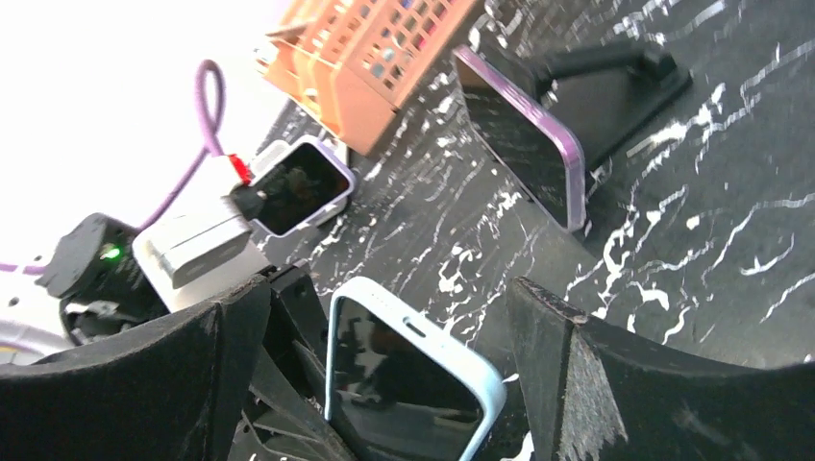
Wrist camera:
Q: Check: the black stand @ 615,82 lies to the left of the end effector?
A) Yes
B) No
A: B
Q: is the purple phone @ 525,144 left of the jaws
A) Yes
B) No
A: B
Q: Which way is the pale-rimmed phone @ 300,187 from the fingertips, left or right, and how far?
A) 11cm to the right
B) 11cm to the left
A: B
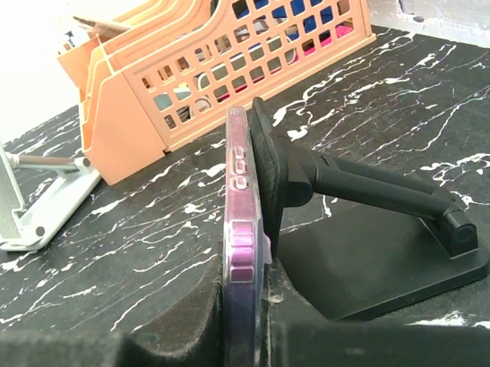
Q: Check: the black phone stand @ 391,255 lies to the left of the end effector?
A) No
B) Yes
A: A
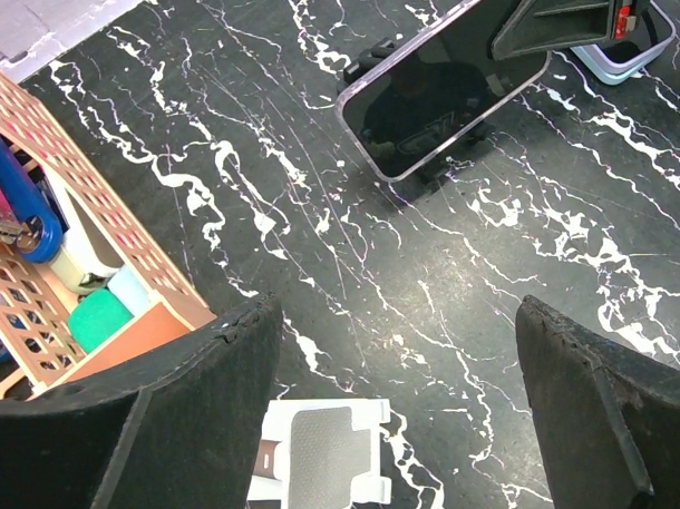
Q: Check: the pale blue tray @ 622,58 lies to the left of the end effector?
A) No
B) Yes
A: A
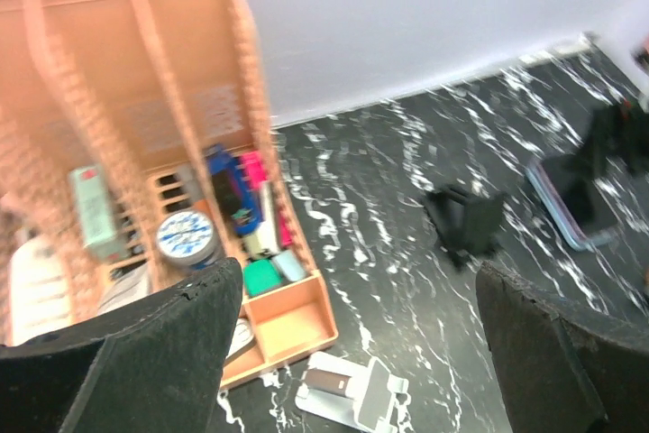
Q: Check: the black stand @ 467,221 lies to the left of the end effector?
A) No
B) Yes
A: A
